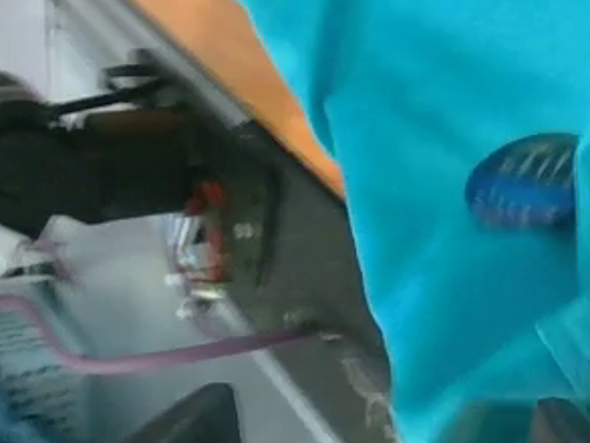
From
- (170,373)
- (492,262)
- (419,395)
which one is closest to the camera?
(419,395)

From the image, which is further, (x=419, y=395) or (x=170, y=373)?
(x=170, y=373)

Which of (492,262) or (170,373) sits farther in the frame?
(170,373)

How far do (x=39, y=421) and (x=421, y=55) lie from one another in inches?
24.05

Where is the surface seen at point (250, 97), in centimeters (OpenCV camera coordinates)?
(-2.1, -6.5, 47.8)

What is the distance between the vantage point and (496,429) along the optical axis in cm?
22.7

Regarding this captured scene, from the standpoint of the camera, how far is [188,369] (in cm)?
62.9

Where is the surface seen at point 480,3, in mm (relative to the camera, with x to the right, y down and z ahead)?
(66, -76, 305)

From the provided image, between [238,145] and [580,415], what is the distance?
37.8 cm

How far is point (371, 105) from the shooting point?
0.346m

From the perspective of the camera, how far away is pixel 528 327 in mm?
237

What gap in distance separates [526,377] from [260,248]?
27.7 cm

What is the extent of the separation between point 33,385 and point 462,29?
2.078 ft

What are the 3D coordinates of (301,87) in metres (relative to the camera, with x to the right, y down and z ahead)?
(0.004, -0.055, 0.373)

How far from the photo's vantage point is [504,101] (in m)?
0.296

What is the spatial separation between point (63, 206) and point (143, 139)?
5.8 cm

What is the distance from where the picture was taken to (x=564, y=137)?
0.267 metres

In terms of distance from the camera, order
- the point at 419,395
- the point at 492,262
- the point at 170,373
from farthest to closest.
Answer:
the point at 170,373, the point at 492,262, the point at 419,395

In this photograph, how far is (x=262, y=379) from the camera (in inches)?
20.15

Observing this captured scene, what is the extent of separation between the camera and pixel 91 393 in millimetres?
872

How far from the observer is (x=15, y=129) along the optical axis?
0.456m

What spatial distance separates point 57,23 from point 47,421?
357 mm
